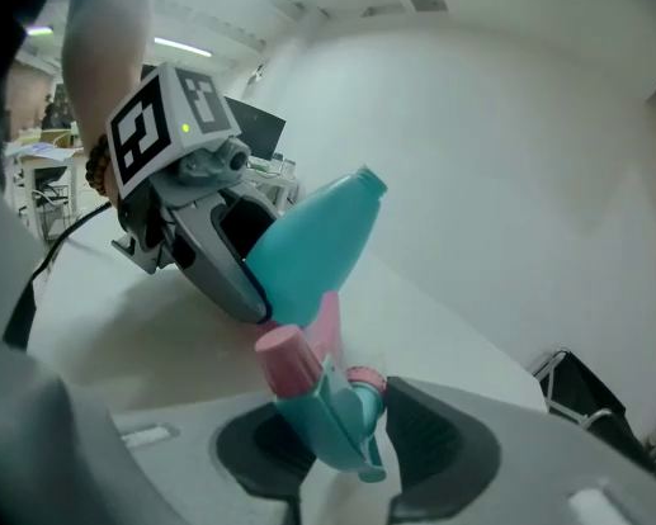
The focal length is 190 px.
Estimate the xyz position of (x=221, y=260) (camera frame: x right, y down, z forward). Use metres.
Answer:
(-0.064, -0.002, 0.111)

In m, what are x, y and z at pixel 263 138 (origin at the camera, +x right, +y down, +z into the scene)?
(-0.512, -0.941, 1.342)

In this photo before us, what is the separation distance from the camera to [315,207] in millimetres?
121

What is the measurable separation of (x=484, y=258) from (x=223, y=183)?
44.07 inches

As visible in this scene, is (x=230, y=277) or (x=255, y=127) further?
(x=255, y=127)

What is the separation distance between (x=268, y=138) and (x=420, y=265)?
144.5 cm

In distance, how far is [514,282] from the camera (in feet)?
2.31

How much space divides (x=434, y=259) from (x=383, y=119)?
1.01 metres

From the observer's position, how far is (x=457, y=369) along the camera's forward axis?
0.719 ft

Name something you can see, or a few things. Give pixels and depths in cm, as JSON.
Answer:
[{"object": "bottle", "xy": [314, 247], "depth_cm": 12.4}]

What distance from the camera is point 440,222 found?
95.6cm

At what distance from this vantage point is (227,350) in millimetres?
142

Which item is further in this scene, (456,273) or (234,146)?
(456,273)

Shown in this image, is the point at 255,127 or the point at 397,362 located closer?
the point at 397,362

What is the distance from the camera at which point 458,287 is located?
0.91 m

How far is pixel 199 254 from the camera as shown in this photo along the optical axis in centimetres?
10.3

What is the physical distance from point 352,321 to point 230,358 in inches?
6.09

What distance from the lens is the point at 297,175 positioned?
67.58 inches
